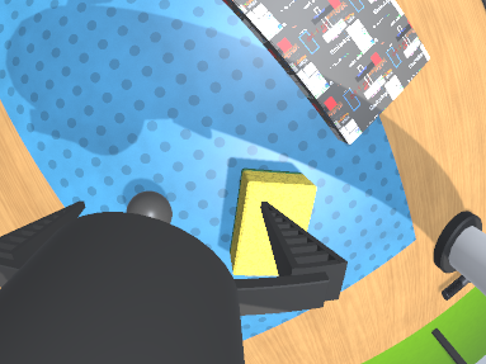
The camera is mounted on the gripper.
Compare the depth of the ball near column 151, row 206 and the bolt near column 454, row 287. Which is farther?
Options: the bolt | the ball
the bolt
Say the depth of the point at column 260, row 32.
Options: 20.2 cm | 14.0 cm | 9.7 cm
20.2 cm
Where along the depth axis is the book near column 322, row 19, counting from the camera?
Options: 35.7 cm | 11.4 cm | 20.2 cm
20.2 cm
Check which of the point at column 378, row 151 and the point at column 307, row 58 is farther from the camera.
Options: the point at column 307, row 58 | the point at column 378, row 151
the point at column 378, row 151
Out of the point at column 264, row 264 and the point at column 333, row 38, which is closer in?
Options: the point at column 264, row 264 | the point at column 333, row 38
the point at column 333, row 38
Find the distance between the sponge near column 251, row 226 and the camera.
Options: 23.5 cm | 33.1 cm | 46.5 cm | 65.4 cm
23.5 cm
